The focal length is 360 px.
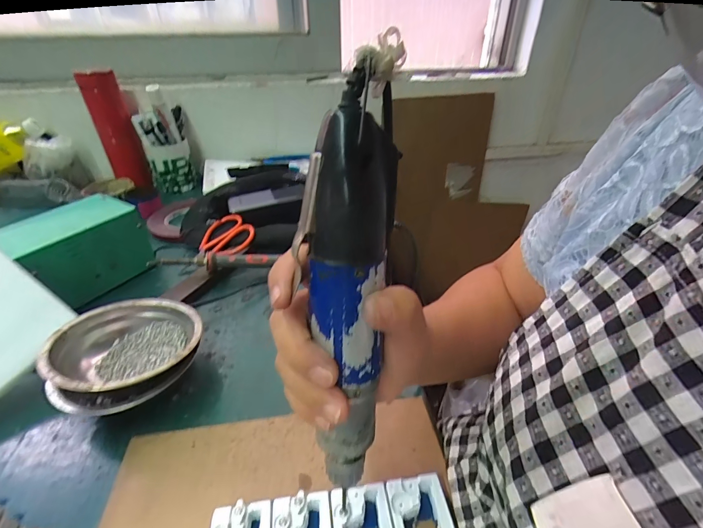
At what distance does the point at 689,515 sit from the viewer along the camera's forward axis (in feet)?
0.433

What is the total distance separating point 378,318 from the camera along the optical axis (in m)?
0.169

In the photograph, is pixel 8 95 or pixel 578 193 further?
pixel 8 95

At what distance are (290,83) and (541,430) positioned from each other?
0.661 metres

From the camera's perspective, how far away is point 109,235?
45.4cm

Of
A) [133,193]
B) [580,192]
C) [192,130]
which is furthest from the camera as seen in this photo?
[192,130]

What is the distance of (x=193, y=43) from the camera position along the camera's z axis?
1.956 feet

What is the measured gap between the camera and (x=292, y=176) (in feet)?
2.122

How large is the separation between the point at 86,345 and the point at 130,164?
478 millimetres

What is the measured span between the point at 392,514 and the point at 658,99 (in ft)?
1.038

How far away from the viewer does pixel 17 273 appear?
0.361 metres

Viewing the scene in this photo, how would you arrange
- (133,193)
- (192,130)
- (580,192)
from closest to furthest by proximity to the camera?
(580,192)
(133,193)
(192,130)

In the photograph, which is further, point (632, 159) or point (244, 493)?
point (244, 493)

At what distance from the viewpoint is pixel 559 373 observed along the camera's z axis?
0.606ft

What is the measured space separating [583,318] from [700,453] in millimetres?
72

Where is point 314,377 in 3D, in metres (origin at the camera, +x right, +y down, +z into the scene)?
(-0.018, 0.057, 0.181)

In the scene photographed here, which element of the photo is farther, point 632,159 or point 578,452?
point 632,159

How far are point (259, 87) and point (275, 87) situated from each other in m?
0.030

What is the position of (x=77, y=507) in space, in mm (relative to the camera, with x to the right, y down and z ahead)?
(-211, 188, 278)

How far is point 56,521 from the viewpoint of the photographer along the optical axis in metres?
0.269

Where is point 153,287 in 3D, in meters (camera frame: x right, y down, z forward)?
(-0.273, 0.032, 0.495)

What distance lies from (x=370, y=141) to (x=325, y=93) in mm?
590

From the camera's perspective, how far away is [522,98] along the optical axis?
29.07 inches
